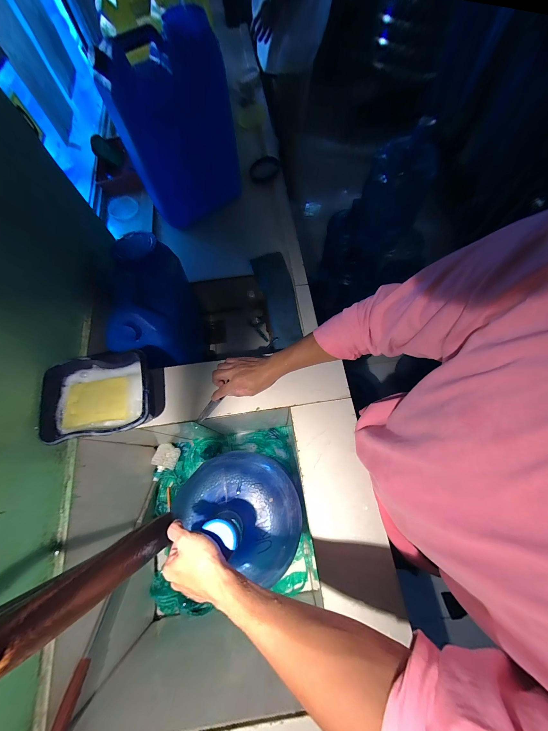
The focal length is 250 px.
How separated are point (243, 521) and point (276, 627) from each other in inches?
7.78

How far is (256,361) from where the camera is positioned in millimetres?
528

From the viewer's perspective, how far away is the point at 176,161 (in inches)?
32.26

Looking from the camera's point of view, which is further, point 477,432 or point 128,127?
point 128,127

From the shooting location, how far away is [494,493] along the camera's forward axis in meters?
0.183

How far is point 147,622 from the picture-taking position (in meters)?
0.671

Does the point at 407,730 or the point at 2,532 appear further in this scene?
the point at 2,532

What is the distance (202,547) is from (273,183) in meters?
1.230

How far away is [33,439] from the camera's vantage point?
450mm

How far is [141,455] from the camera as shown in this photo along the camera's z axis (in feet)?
2.600

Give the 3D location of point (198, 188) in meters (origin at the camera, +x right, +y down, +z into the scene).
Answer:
(-0.261, -0.607, 0.886)

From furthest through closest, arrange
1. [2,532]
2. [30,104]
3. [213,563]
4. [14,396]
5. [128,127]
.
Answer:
[30,104] > [128,127] > [14,396] > [2,532] > [213,563]

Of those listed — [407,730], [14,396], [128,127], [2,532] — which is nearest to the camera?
[407,730]

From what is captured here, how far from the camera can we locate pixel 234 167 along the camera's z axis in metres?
0.878

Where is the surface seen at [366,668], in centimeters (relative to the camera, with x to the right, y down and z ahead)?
(8.1, 26.7, 20.2)

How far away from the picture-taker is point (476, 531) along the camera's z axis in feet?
0.654

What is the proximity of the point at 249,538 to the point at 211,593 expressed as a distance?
146mm

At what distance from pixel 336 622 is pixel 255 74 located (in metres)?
2.169

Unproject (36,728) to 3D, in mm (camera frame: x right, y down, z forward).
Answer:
(-376, 579, 371)

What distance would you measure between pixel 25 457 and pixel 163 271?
1.798 ft

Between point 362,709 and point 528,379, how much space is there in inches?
11.30

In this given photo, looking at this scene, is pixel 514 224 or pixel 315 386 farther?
pixel 315 386

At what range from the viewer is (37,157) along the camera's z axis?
0.598 meters
